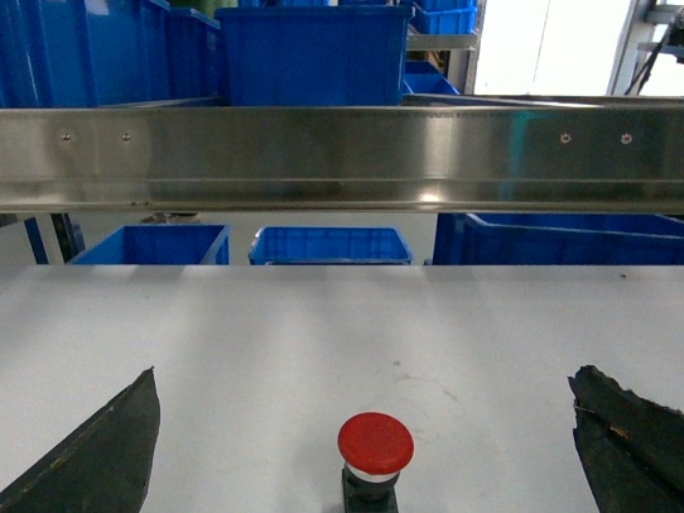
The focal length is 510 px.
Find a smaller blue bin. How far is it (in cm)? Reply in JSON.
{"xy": [278, 244], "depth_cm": 156.8}
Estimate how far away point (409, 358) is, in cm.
43.0
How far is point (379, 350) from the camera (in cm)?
43.9
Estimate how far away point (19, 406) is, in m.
0.383
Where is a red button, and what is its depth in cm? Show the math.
Pixel: (376, 446)
Edge pixels: (338, 443), (413, 443)
Apparent span = 413 - 338 = 75 px
Actual span ≈ 3.7 cm
Distance from the camera = focal length * actual span / apparent span = 510 * 3.7 / 75 = 25.2 cm
